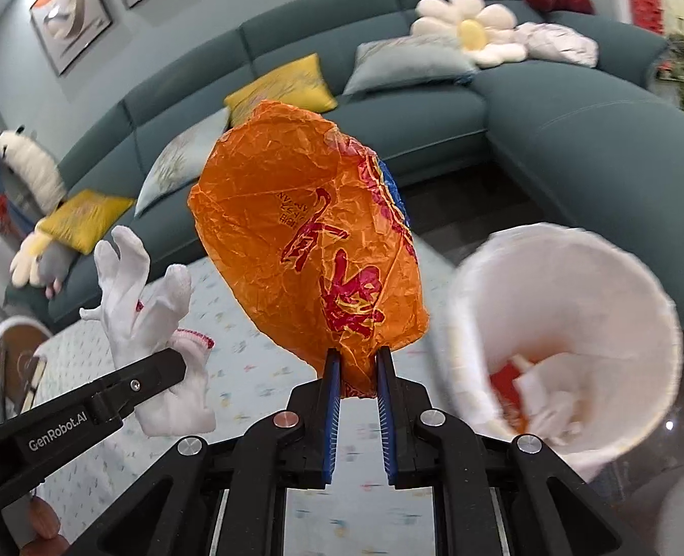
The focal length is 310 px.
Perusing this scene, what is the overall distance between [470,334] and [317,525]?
8.51 inches

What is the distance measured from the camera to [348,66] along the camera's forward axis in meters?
1.078

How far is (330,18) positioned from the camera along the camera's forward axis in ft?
3.394

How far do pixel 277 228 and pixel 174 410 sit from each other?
0.337 ft

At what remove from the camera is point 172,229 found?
0.920m

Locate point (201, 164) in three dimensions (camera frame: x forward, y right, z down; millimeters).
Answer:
(961, -489, -391)

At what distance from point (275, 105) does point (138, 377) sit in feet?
0.424

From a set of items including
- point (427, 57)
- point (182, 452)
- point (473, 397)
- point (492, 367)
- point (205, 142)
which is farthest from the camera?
point (205, 142)

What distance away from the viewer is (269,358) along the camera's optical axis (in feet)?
1.144

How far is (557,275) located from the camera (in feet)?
1.024

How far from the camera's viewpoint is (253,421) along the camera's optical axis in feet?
0.982

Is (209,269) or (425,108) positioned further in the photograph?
(425,108)

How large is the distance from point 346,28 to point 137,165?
1185 mm

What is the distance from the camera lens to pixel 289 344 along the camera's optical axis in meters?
0.130

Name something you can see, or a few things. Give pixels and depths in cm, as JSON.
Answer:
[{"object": "crumpled orange plastic wrapper", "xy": [307, 240], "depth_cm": 11.6}, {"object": "white bag", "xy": [565, 341], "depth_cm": 36.0}]

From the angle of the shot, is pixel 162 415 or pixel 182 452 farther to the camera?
pixel 162 415

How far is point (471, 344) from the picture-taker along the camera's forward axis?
25.1 centimetres

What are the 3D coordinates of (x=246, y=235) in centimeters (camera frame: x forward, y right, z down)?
(12.9, -4.0, -1.8)
